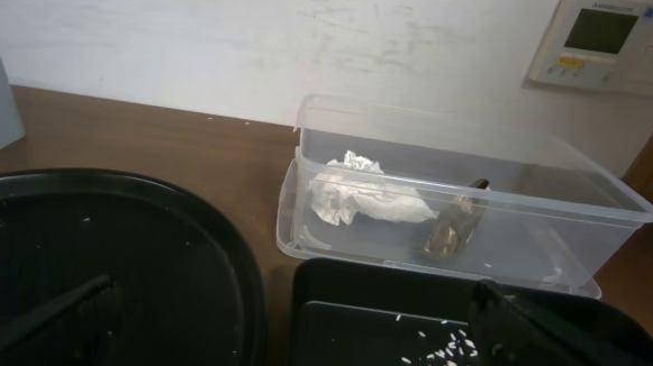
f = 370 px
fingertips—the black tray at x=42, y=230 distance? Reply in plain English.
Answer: Estimated at 337 mm.
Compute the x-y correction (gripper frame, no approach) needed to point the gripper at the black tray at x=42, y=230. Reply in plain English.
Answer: It's 234 mm to the left and 126 mm down.
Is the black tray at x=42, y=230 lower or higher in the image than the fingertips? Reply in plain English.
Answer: In the image, the black tray at x=42, y=230 appears higher than the fingertips.
